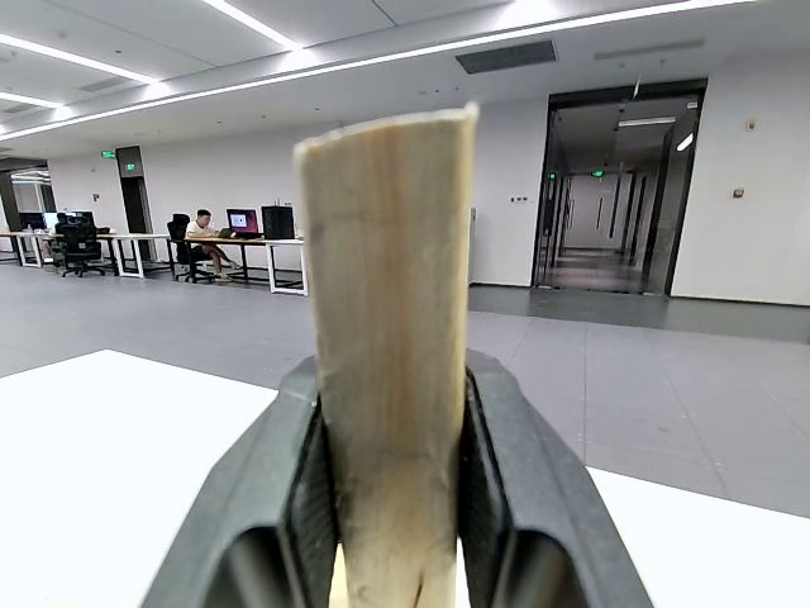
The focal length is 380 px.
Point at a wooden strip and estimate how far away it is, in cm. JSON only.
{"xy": [386, 183], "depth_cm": 5.4}
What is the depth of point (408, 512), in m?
0.070
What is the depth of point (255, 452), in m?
0.059
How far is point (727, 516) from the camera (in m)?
0.342
